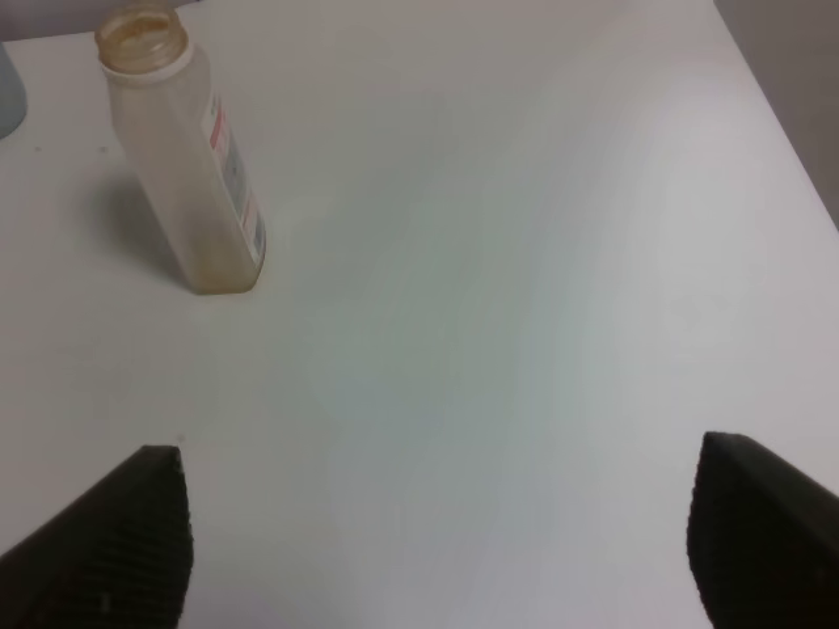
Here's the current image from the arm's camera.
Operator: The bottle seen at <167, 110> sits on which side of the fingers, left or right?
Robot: left
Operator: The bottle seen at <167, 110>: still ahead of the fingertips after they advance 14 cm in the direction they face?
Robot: yes
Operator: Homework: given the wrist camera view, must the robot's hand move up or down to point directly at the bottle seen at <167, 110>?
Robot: up
